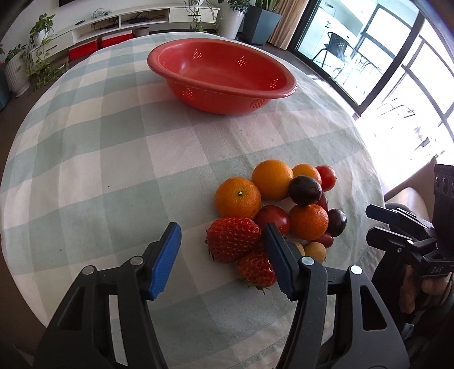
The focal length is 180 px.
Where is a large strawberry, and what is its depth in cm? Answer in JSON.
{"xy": [232, 239], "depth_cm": 11.4}
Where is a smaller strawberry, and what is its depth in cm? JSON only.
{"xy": [256, 269], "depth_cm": 10.6}
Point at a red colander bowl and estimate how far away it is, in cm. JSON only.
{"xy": [221, 76], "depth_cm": 25.5}
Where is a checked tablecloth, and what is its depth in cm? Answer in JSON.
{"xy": [113, 159], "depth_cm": 15.1}
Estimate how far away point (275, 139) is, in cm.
21.1
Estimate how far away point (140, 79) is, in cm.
22.0
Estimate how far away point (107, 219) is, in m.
0.124
